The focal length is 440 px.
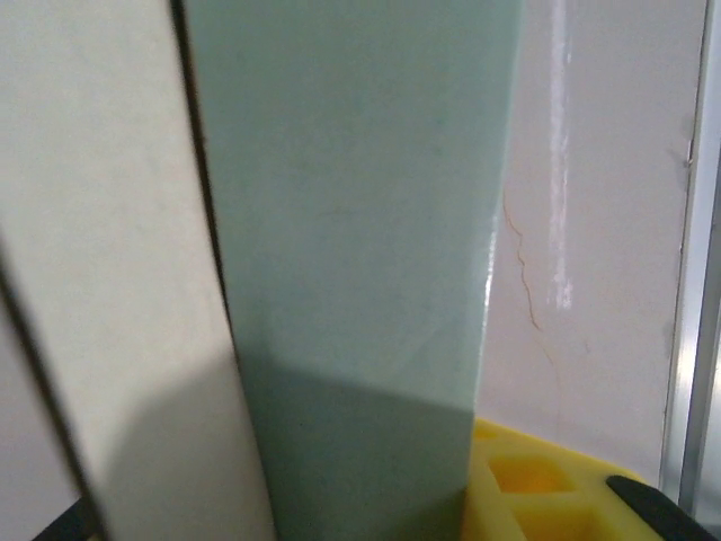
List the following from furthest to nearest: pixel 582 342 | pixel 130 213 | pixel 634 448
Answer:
pixel 634 448 → pixel 582 342 → pixel 130 213

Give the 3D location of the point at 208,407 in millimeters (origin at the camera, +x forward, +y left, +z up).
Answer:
(56, 19, -18)

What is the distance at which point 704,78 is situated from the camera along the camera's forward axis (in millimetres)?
173

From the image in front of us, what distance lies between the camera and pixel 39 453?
24.5 cm

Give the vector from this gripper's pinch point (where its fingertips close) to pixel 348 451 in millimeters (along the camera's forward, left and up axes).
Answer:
(-31, 3, 9)

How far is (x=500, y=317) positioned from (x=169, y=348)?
0.181 metres

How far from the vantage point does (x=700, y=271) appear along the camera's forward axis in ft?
0.654

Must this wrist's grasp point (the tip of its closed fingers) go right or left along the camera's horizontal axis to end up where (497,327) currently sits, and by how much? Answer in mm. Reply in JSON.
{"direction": "right", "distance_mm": 64}

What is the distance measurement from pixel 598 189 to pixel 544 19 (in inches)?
2.84

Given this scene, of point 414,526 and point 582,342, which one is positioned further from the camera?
point 582,342

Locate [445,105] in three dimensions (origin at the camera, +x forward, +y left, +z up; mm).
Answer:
(49, -9, 18)

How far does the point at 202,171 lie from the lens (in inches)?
2.06

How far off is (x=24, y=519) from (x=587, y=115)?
0.371 metres

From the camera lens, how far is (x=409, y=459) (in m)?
0.063

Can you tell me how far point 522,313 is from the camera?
0.209m

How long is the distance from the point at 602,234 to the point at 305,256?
181mm

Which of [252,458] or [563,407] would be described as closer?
[252,458]

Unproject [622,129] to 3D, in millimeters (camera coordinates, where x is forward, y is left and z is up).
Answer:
(180, -107, 58)

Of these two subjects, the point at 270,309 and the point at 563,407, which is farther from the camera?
the point at 563,407

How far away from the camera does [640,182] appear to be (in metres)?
0.187

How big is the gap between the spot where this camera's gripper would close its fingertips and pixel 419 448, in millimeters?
33

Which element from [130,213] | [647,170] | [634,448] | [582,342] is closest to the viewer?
[130,213]

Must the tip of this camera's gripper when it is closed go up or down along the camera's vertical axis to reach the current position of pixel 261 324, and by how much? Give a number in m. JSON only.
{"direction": "up", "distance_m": 0.028}

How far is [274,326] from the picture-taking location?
0.190ft

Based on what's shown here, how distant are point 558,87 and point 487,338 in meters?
0.114

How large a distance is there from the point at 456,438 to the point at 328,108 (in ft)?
0.154

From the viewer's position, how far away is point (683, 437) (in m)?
0.231
